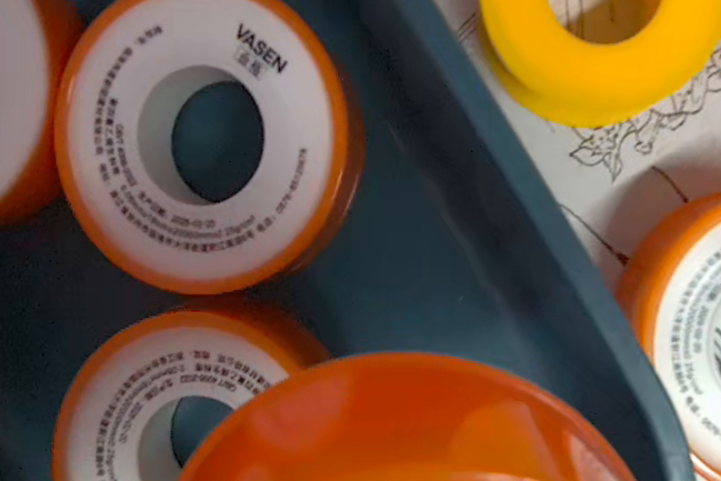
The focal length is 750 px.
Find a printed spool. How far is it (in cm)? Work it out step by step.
Pixel: (187, 33)
Edge pixels: (68, 201), (335, 68)
Size in pixels = √((335 − 68)² + (201 − 68)²) = 298 px
Real size ≈ 6.9 cm
Distance from the camera = focal length × real size / size in pixels = 750 × 6.9 / 298 = 17.4 cm
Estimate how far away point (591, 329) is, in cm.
14.2
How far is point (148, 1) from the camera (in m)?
0.172
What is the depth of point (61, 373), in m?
0.207
